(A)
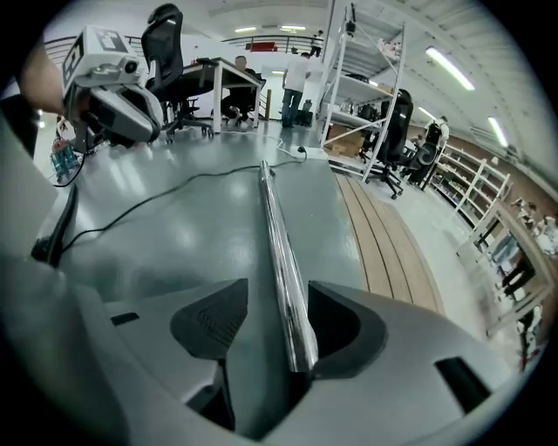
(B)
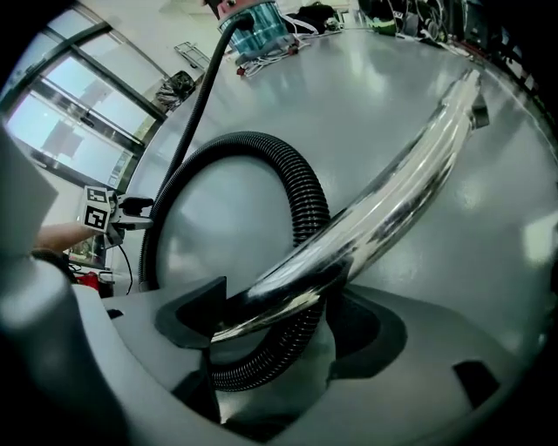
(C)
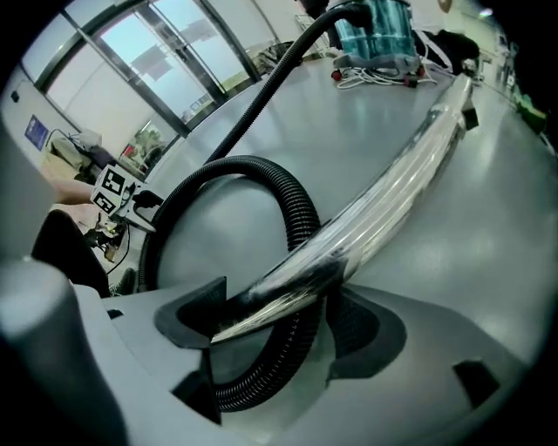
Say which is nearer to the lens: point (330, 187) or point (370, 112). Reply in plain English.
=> In the comparison between point (330, 187) and point (370, 112), the closer to the camera is point (330, 187).
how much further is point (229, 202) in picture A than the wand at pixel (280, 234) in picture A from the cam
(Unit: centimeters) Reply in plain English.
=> Taking the wand at pixel (280, 234) in picture A as the reference, point (229, 202) in picture A is farther away by 9.4 cm.
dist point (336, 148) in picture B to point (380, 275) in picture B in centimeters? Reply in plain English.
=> Point (336, 148) in picture B and point (380, 275) in picture B are 16.9 cm apart.
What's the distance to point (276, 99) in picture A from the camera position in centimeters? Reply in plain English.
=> Point (276, 99) in picture A sits 415.3 cm from the camera.
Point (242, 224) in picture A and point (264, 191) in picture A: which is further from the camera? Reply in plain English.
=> Comparing point (264, 191) in picture A and point (242, 224) in picture A, the more distant object is point (264, 191) in picture A.
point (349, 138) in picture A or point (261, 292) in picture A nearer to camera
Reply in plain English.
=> Comparing point (349, 138) in picture A with point (261, 292) in picture A, the nearer to the camera is point (261, 292) in picture A.
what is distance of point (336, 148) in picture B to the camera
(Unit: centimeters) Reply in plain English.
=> From where the picture was taken, point (336, 148) in picture B is about 16.5 cm away.
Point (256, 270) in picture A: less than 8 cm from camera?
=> Nope.
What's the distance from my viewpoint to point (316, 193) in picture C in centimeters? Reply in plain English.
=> The camera sees point (316, 193) in picture C at a depth of 18.3 cm.
